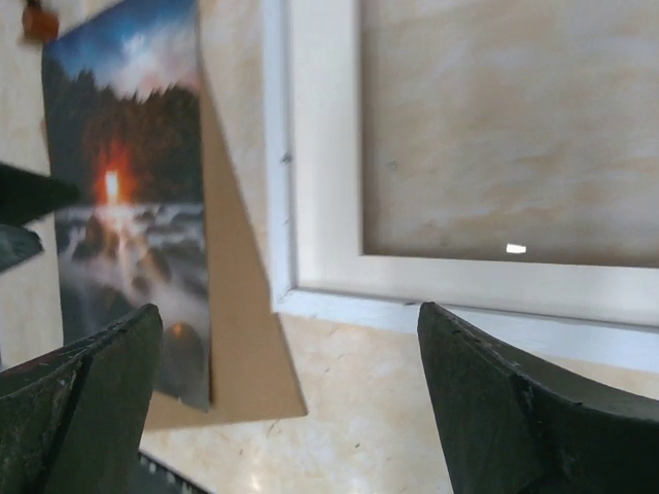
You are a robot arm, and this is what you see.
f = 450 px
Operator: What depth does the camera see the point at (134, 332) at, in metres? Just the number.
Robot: 0.116
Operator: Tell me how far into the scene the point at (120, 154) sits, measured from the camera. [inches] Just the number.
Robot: 17.8
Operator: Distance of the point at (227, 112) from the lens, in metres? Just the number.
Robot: 0.359
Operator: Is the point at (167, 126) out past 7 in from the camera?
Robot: Yes
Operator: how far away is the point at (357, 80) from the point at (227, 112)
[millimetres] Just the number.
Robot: 123
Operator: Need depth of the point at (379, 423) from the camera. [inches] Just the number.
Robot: 12.0
